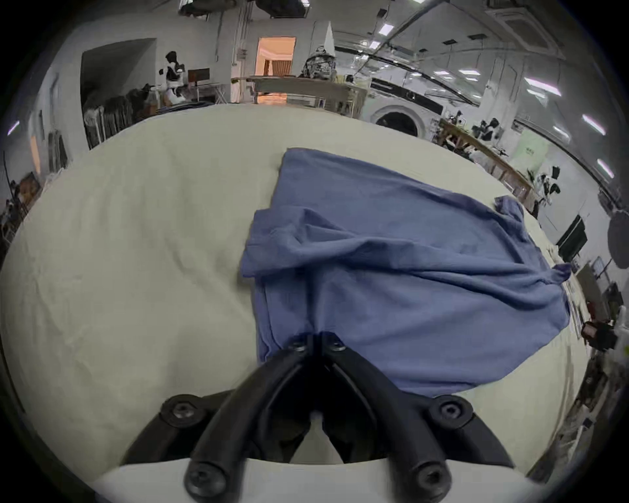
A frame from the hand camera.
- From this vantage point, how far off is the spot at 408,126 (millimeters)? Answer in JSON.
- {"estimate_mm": 1080}
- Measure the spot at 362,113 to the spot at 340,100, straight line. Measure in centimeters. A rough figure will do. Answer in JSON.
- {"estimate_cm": 24}
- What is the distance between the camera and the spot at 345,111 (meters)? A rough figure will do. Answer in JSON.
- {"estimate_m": 1.23}
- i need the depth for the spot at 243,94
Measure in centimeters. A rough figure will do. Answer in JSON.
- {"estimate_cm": 418}
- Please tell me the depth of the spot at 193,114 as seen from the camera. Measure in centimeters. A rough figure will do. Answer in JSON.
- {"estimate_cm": 43}
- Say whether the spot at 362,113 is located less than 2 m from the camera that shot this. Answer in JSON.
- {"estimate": true}
